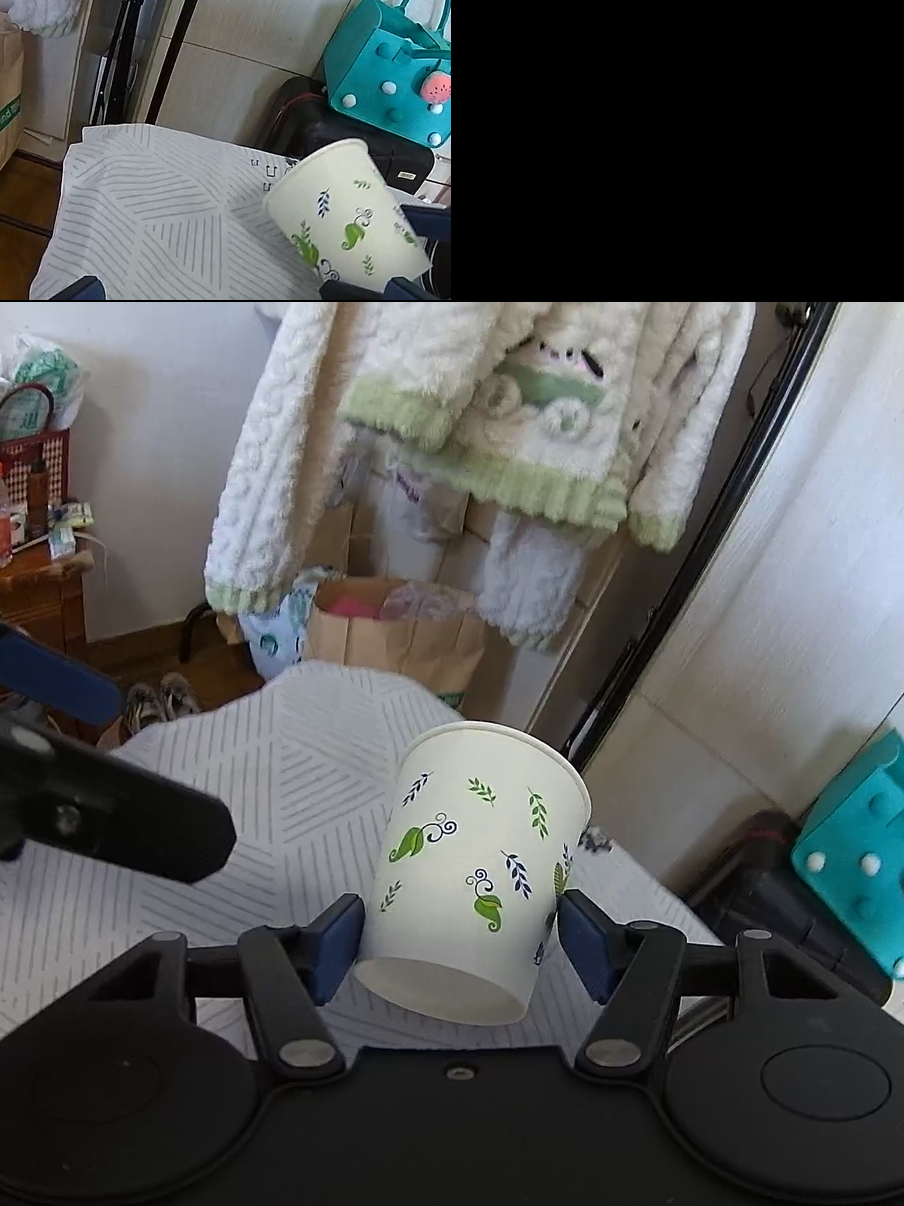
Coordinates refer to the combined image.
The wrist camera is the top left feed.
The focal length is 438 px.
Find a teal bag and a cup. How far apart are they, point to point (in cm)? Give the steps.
Teal bag: at (405, 86), depth ≈ 77.1 cm
Cup: at (343, 221), depth ≈ 22.0 cm
Offset in the image plane ≈ 32.7 cm
Depth offset = 77.1 − 22.0 = 55.1 cm
Straight-line distance = √(offset in the image plane² + depth offset²) = √(32.7² + 55.1²) = 64.1 cm
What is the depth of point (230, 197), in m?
0.280
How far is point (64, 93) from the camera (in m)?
1.055
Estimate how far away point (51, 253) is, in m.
0.199
